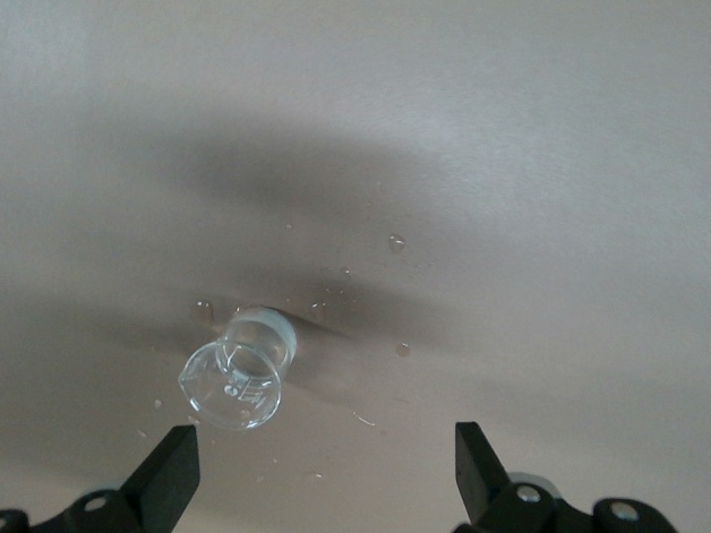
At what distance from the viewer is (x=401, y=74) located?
23.1 centimetres

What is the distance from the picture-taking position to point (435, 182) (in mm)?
243

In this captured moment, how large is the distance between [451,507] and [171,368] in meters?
0.208

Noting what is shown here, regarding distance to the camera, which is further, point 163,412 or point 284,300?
point 163,412

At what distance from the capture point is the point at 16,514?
0.322 ft

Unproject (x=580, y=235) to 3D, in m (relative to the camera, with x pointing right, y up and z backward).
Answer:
(0.126, 0.017, -0.244)

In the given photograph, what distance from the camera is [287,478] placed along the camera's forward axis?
297 millimetres

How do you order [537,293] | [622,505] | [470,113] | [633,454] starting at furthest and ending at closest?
1. [633,454]
2. [537,293]
3. [470,113]
4. [622,505]

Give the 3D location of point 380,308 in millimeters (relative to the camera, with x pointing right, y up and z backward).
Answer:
(15, -25, -263)

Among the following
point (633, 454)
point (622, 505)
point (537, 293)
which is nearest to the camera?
point (622, 505)

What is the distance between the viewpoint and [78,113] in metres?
0.247

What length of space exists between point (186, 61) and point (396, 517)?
1.032 feet

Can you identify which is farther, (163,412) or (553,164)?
(163,412)

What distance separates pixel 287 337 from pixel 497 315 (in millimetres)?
125

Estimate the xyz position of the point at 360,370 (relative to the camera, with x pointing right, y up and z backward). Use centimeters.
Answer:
(0.3, -6.5, -27.4)

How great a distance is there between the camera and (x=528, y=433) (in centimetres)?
27.6

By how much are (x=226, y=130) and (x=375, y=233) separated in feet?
0.332

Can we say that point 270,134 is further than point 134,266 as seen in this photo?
No

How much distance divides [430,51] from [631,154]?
0.394 ft

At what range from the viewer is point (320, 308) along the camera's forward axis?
10.48 inches

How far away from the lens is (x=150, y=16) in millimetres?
233

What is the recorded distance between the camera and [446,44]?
0.741 feet

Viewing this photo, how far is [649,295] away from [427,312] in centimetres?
12.7
